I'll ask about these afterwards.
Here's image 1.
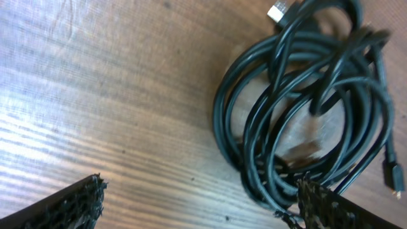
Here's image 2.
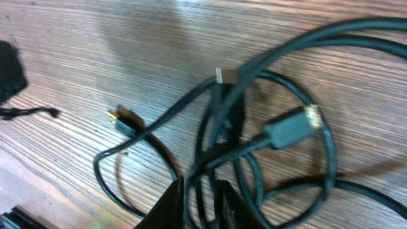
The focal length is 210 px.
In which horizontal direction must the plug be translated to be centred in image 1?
Left

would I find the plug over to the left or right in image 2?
Right

